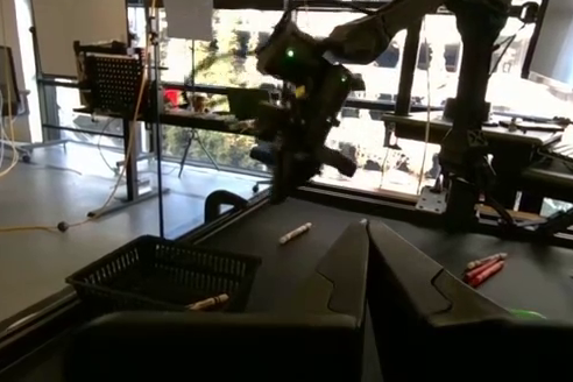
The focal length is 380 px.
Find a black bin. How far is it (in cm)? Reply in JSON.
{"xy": [157, 275], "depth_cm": 43.6}
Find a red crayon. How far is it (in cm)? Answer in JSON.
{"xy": [494, 269], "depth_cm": 53.7}
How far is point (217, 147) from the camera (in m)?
3.637
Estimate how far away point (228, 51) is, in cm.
344.7
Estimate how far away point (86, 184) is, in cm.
324.4
